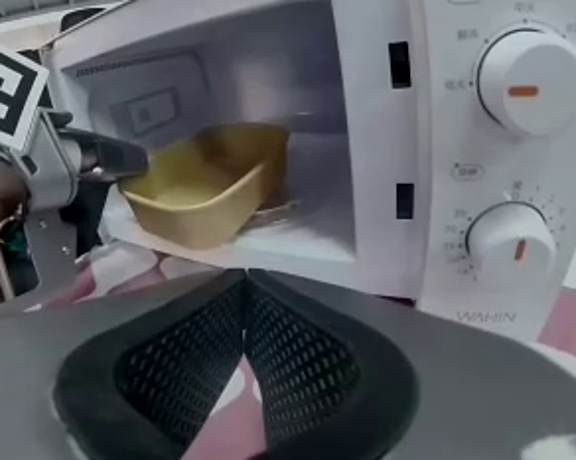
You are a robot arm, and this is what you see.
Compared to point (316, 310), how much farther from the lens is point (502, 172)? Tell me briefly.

26 millimetres more distance.

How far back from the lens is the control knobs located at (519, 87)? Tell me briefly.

Somewhere near 84 millimetres.

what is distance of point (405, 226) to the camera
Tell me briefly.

Depth: 185 millimetres.

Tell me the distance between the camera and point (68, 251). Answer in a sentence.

It's about 165 millimetres away.

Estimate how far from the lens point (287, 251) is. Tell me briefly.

Roughly 240 millimetres from the viewpoint.

